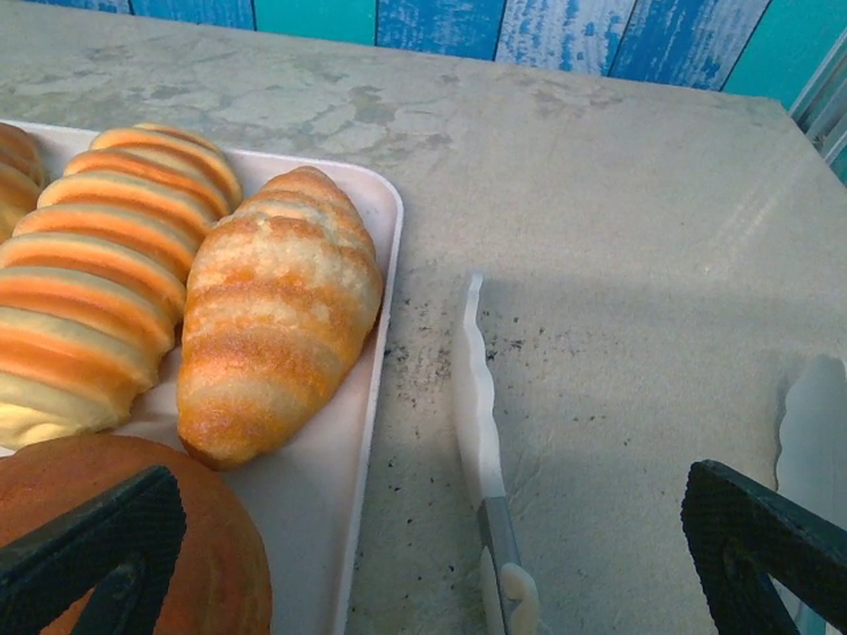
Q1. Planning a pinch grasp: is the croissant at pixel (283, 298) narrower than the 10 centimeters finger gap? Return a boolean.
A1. True

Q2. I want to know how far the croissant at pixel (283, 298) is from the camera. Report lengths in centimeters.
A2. About 17 centimeters

